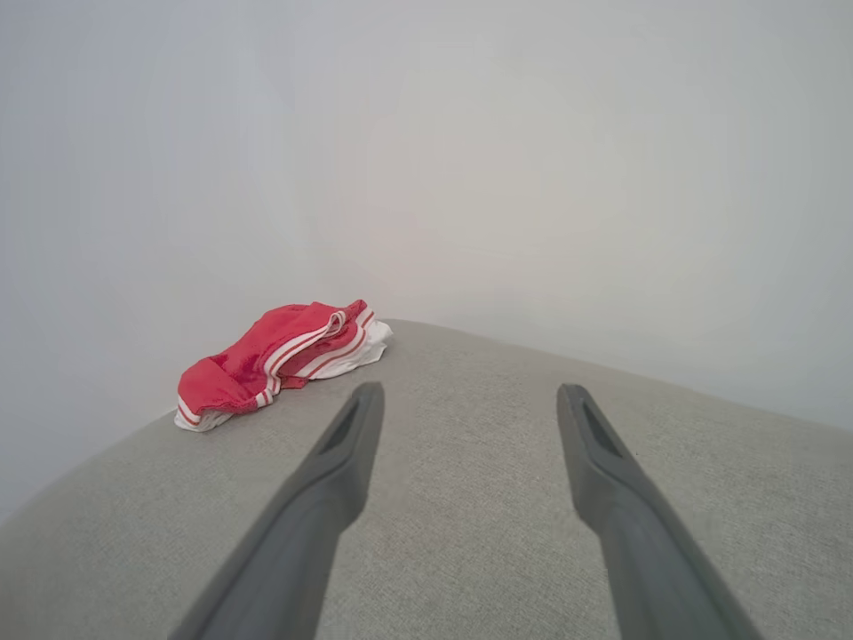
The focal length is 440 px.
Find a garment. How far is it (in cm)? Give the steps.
Location: (309, 340)
Opposite edges: (259, 319), (287, 388)
Apparent size = √((287 - 259)² + (388 - 319)²) = 74 px
Physical size ≈ 8.1 cm
Depth = focal length · physical size / apparent size = 440 · 8.1 / 74 = 48.2 cm
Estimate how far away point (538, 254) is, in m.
0.63
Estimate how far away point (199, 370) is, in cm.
46.3
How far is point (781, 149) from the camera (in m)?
0.41
